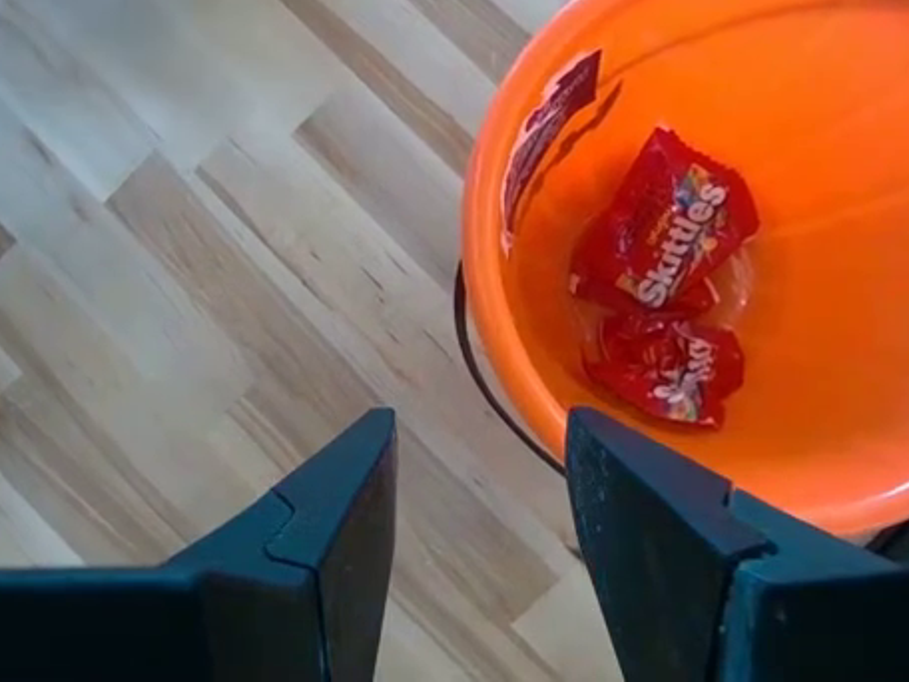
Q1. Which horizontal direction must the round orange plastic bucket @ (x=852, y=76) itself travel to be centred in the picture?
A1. Left.

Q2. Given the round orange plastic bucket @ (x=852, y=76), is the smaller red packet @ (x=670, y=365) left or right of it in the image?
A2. Left.

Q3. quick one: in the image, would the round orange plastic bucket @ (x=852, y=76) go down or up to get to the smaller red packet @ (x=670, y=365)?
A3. Down.

